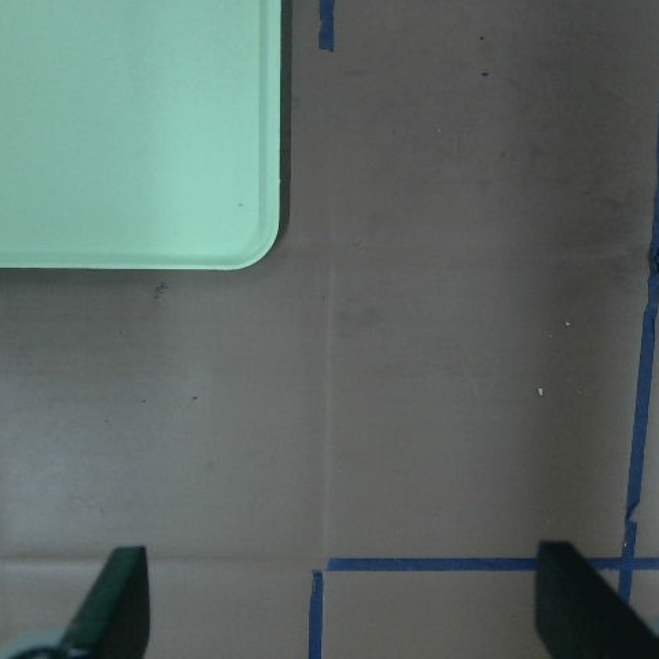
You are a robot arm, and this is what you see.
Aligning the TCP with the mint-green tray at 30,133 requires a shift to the left.
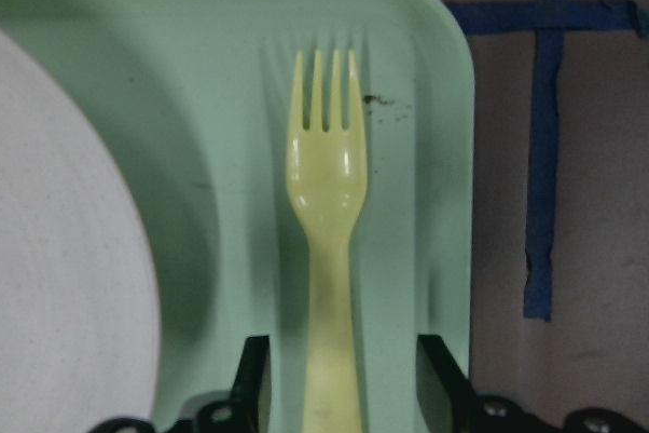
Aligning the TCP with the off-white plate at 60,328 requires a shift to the left.
